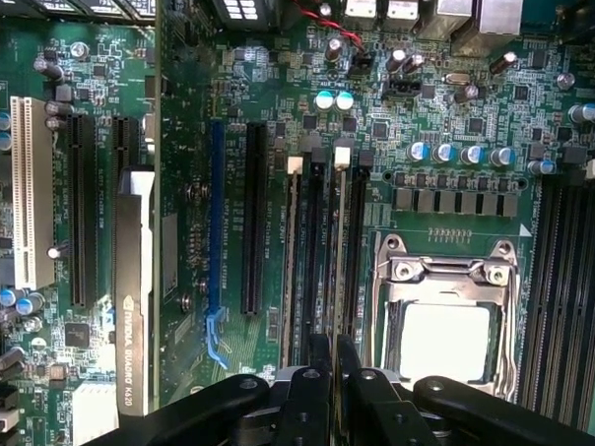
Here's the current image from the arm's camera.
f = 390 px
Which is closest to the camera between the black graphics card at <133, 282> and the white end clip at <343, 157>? the black graphics card
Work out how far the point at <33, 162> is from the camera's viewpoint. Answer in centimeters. ~17.0 cm
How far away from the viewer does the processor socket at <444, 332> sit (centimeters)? ~18.7 cm
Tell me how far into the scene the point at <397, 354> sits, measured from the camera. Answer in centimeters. ~18.9 cm
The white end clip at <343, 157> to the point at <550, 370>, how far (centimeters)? ~15.5 cm
